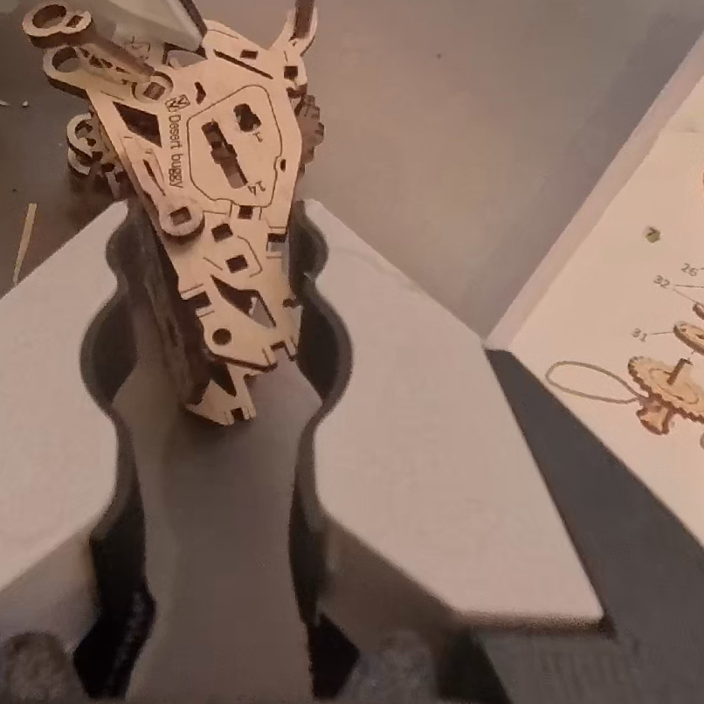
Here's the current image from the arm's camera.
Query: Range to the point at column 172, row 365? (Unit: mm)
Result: Maybe 173 mm.
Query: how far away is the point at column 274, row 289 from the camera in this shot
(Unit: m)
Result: It's 0.138 m away.
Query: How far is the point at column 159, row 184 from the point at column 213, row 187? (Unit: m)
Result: Straight line: 0.012 m.
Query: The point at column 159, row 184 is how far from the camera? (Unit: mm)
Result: Somewhere near 142 mm.
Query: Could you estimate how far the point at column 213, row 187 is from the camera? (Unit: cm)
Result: Its depth is about 14.4 cm.
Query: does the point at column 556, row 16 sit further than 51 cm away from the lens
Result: No
